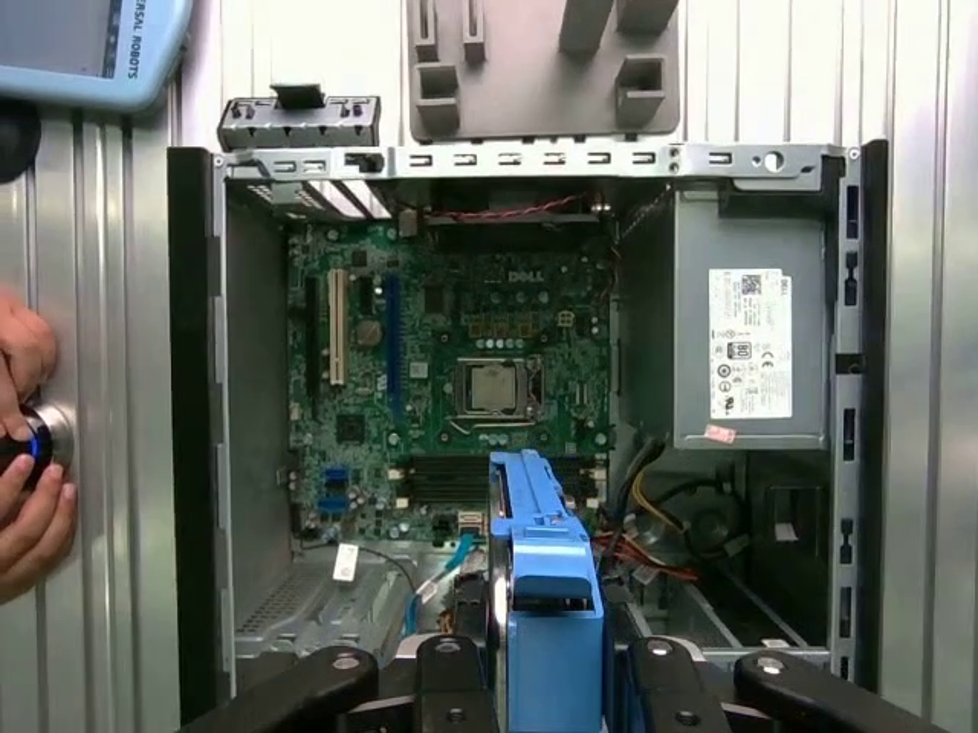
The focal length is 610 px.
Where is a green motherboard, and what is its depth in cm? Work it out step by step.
Location: (450, 344)
Edges: (291, 381), (609, 384)
Span in the image = sqrt((609 - 291)^2 + (384 - 381)^2) = 318 px
Actual span ≈ 24.3 cm
Distance = focal length * actual span / span in the image = 610 * 24.3 / 318 = 46.6 cm
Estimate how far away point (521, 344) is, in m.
0.453
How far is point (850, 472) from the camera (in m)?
0.304
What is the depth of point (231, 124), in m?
0.340
